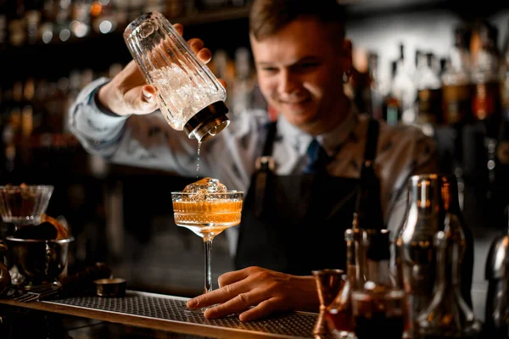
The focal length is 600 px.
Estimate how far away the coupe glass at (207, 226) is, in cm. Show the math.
Edges: (206, 192), (206, 292)
True size ≈ 20.3 cm
Size in the image = 292 − 192 = 100 px
Depth = focal length × true size ÷ size in the image = 600 × 20.3 ÷ 100 = 121.8 cm
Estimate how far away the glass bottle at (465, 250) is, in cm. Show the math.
Edges: (444, 175), (472, 307)
True size ≈ 21.8 cm
Size in the image = √((472 − 444)² + (307 − 175)²) = 135 px
Depth = focal length × true size ÷ size in the image = 600 × 21.8 ÷ 135 = 96.9 cm
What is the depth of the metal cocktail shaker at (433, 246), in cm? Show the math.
Edges: (417, 175), (445, 338)
True size ≈ 26.8 cm
Size in the image = √((445 − 417)² + (338 − 175)²) = 165 px
Depth = focal length × true size ÷ size in the image = 600 × 26.8 ÷ 165 = 97.5 cm
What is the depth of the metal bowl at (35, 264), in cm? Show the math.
Edges: (6, 240), (73, 240)
True size ≈ 14.8 cm
Size in the image = 73 − 6 = 67 px
Depth = focal length × true size ÷ size in the image = 600 × 14.8 ÷ 67 = 132.5 cm
